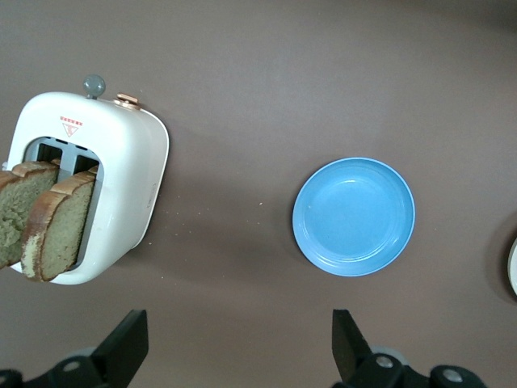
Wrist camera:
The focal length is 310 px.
If the camera were rotated 180 degrees about its viewing axis, would the white toaster appear to the left of the gripper?
=> no
Does the white toaster come after or before the image centre in a right-to-left scan?
=> after
